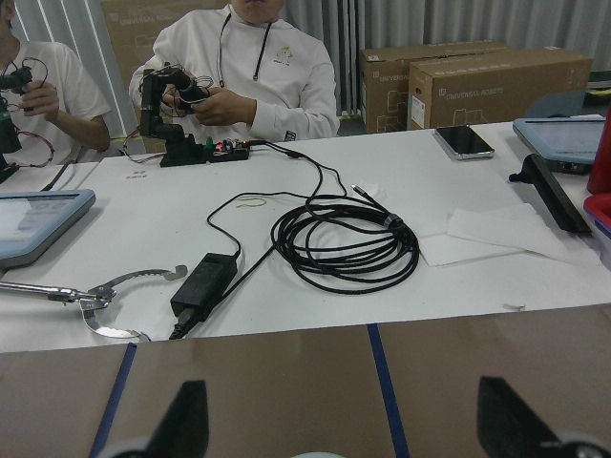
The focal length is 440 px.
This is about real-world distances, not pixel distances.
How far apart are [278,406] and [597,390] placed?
25.9 cm

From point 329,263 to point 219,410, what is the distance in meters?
0.301

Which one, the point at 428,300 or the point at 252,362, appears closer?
the point at 252,362

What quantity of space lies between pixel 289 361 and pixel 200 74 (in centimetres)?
104.1

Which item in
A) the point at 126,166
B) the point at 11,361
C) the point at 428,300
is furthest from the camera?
the point at 126,166

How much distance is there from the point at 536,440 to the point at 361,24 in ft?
10.242

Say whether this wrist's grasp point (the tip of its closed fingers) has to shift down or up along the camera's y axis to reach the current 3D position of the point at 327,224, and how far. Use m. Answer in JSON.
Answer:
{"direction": "up", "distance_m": 0.065}

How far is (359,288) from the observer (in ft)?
1.953

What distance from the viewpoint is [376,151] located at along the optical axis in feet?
3.153

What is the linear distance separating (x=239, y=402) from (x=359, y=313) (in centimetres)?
22.5

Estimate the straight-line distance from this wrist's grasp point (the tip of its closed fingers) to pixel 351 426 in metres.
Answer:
0.213

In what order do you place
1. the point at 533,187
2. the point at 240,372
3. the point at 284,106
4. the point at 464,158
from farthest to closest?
the point at 284,106 > the point at 464,158 > the point at 533,187 > the point at 240,372

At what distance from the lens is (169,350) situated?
16.83 inches

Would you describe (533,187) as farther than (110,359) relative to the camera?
Yes

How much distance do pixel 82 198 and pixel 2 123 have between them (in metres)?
0.347

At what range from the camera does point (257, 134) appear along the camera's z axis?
3.806 ft

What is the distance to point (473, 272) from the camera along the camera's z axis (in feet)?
1.977

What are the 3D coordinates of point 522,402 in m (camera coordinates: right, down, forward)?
(0.062, 0.050, 0.128)

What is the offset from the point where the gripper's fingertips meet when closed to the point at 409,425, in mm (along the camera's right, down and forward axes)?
(67, 95, 185)

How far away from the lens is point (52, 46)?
130.4cm

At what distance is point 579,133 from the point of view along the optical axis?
87.2cm

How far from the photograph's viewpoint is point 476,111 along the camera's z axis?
2421mm

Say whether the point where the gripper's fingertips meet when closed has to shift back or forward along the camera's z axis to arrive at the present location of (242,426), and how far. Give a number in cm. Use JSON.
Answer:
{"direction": "forward", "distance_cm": 19.6}

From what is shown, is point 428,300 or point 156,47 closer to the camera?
point 428,300

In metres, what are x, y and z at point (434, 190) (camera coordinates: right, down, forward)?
(0.228, -0.069, 0.797)

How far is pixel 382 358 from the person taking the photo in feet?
1.314

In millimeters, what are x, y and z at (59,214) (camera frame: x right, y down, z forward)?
(-426, -26, 762)
